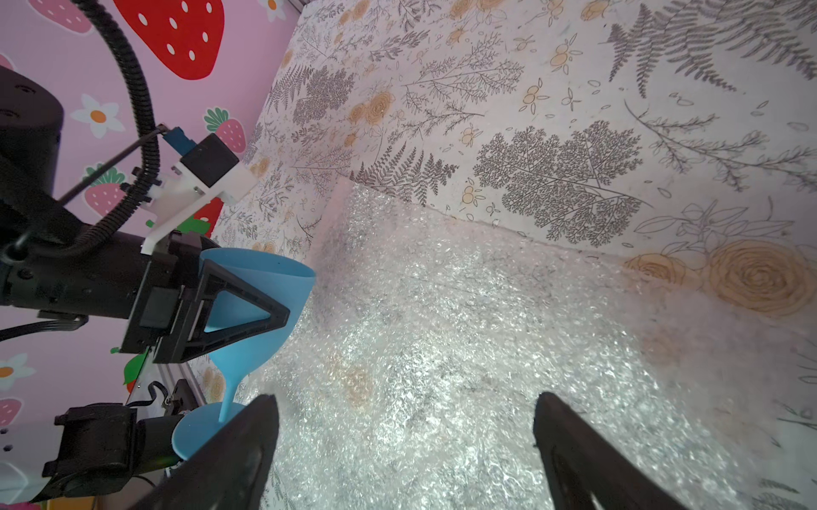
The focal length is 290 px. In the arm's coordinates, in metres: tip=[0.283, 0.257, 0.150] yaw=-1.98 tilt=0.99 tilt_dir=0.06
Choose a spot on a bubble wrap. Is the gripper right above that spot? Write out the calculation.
Bubble wrap: pixel (455, 317)
Where the gripper would land: (517, 393)
Gap right in the picture ≈ -0.044 m
Gap up in the picture ≈ 0.054 m
Picture right, in the arm's axes = (cos(yaw), sin(yaw)) = (cos(-1.98), sin(-1.98)) = (-0.398, -0.917)
Picture up, in the arm's axes = (-sin(yaw), cos(yaw)) = (0.917, -0.398)
Move = gap right × picture right + gap up × picture up = -0.044 × (-0.398, -0.917) + 0.054 × (0.917, -0.398) = (0.067, 0.019) m
New position = tip + move = (0.283, 0.257) + (0.067, 0.019) = (0.350, 0.276) m
Length of the move = √(0.067² + 0.019²) = 0.070 m
Lined up (within 0.02 m)? 0.070 ≥ 0.02, so no
